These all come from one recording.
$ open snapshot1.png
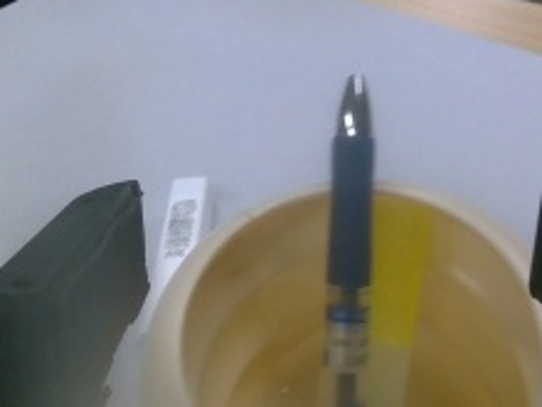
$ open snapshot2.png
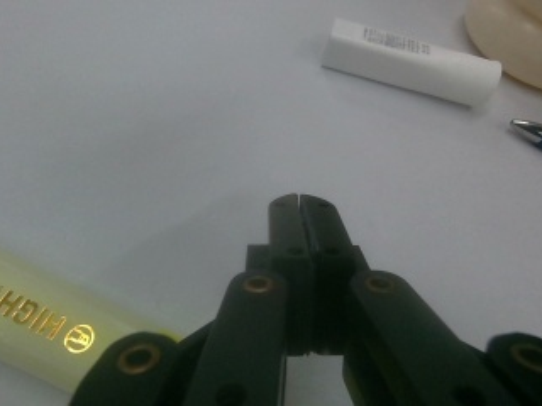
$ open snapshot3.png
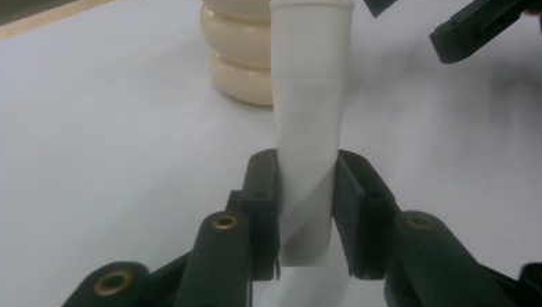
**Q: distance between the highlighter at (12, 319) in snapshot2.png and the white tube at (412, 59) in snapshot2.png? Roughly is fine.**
20 cm

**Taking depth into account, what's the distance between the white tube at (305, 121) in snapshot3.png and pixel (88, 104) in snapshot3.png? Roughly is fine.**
22 cm

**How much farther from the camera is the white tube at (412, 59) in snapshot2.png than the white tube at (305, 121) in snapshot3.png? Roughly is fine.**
10 cm

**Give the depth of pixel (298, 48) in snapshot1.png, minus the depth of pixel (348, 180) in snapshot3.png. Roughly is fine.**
29 cm

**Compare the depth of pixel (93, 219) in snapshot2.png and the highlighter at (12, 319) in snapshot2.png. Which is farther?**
pixel (93, 219) in snapshot2.png

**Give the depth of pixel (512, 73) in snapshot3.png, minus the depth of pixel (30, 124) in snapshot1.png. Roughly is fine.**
-9 cm

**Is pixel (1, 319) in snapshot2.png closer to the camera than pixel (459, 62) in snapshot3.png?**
yes

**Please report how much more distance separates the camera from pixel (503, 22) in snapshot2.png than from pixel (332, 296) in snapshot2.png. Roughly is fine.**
13 cm

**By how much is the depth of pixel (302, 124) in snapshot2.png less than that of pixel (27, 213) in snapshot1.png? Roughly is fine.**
12 cm

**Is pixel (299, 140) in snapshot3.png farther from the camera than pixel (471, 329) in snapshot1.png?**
no

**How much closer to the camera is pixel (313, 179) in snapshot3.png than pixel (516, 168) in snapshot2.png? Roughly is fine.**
9 cm

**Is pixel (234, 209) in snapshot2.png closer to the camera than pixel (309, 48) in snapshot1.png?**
yes

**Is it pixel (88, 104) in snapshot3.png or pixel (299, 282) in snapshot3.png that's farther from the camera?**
pixel (88, 104) in snapshot3.png

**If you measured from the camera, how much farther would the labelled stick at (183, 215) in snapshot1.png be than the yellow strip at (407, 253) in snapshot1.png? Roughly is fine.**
11 cm

